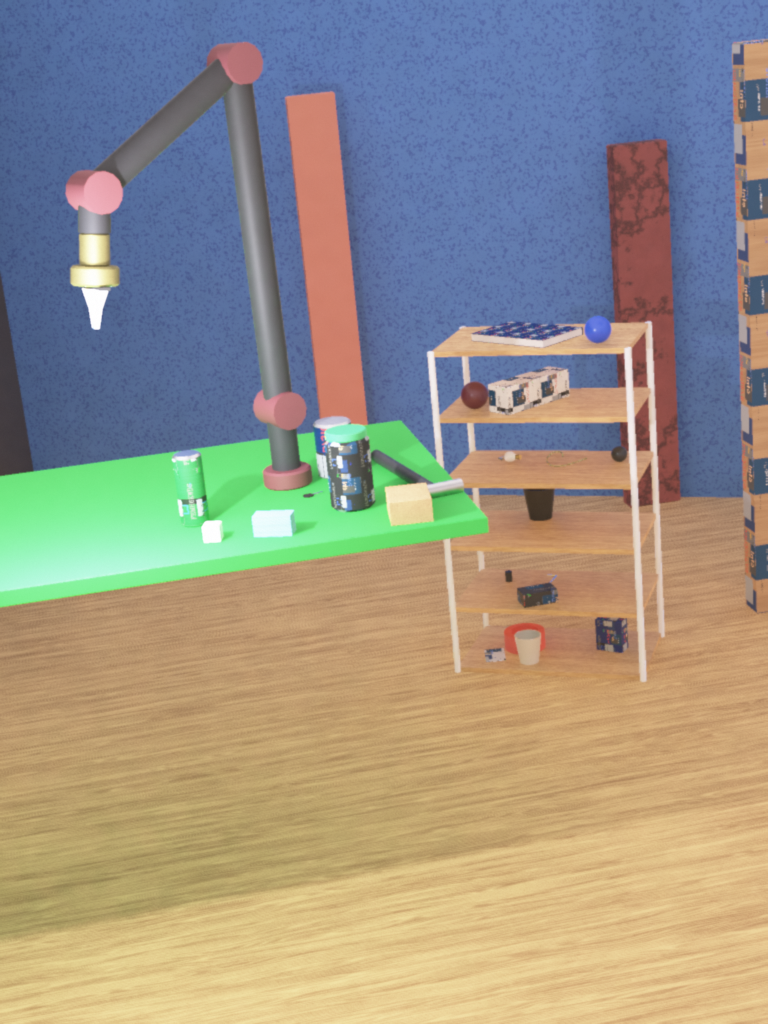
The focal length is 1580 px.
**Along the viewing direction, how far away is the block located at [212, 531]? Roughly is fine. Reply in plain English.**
Looks like 2.8 m.

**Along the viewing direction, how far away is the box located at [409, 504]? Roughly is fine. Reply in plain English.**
Looks like 2.8 m.

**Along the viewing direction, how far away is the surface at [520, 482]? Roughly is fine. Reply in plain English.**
Looks like 4.0 m.

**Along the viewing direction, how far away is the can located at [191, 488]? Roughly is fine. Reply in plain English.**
Looks like 2.8 m.

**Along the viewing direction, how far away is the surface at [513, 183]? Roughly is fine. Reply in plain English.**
Looks like 5.4 m.

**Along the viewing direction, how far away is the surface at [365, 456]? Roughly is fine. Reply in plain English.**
Looks like 2.8 m.

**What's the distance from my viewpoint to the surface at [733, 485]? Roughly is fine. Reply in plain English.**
I'd say 5.5 m.

